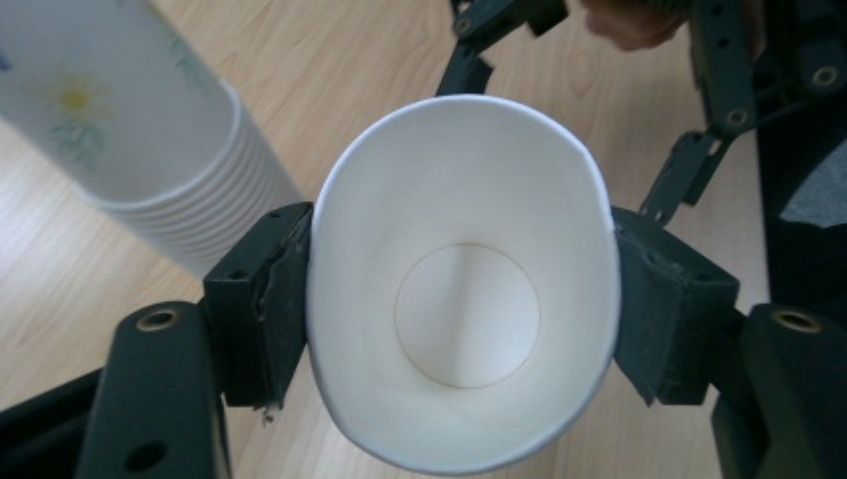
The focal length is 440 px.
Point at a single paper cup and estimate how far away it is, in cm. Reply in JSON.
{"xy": [460, 300], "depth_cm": 13.1}
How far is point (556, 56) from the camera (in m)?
0.310
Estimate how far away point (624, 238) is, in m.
0.086
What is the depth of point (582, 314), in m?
0.097
